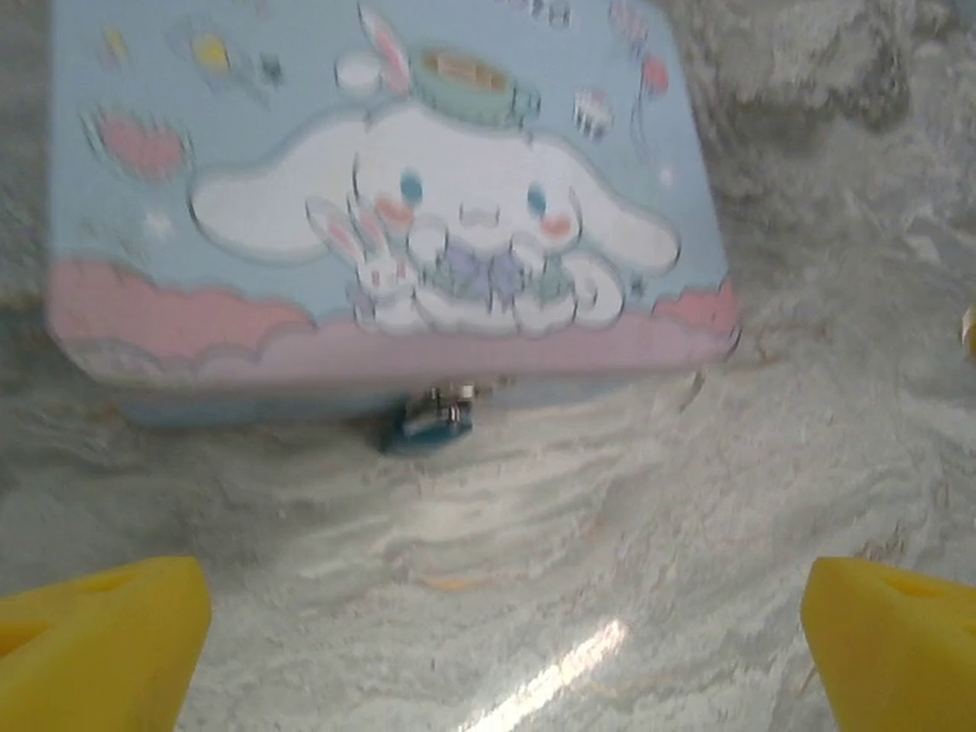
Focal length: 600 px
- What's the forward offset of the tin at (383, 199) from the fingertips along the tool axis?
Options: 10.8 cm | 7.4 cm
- 7.4 cm
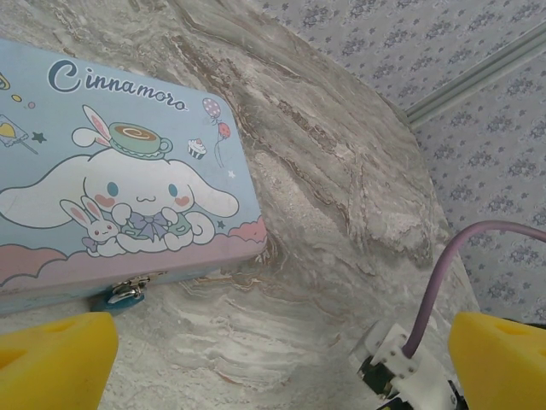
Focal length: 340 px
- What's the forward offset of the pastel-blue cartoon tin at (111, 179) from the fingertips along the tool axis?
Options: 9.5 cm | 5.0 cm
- 9.5 cm
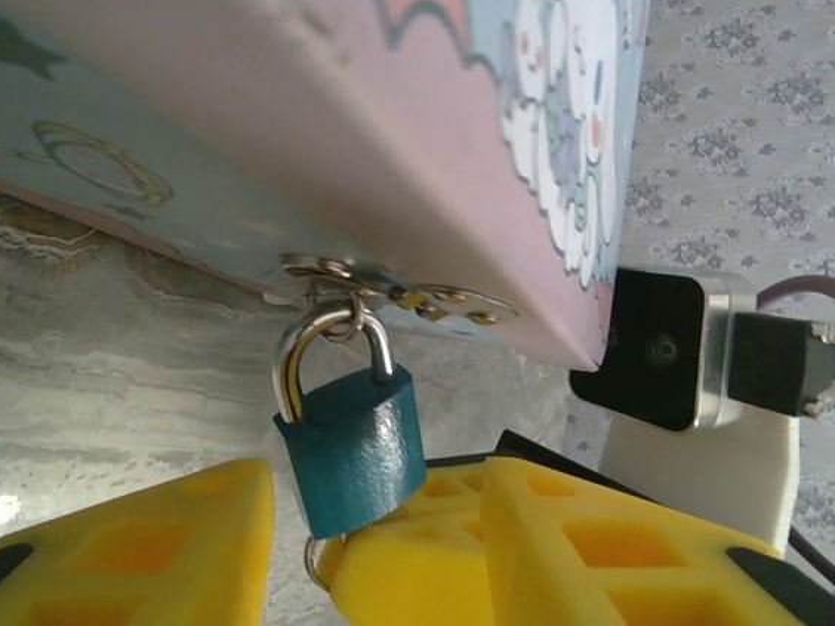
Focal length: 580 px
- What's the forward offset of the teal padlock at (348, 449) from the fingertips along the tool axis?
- 0.9 cm
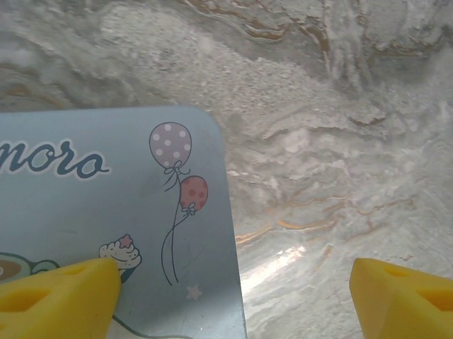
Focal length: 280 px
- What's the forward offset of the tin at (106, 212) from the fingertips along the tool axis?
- 1.1 cm
